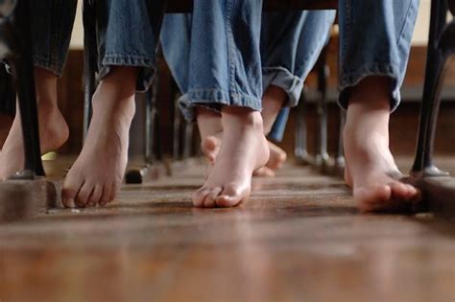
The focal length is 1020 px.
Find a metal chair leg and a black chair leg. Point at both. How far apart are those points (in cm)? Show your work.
Metal chair leg: at (301, 132), depth ~ 304.9 cm
Black chair leg: at (323, 119), depth ~ 249.9 cm
Gap across the image ~ 2.6 cm
Depth gap = 304.9 - 249.9 = 55.0 cm
Distance = sqrt(gap across the image**2 + depth gap**2) = sqrt(2.6**2 + 55.0**2) = 55.1 cm
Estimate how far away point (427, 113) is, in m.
1.310
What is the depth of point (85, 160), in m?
1.365
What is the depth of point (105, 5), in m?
1.445
